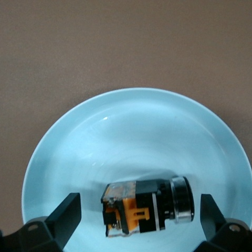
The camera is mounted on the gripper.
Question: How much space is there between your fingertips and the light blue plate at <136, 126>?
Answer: The Euclidean distance from the gripper fingertips to the light blue plate at <136, 126> is 6.4 cm.

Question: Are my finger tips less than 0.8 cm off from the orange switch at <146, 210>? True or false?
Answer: false

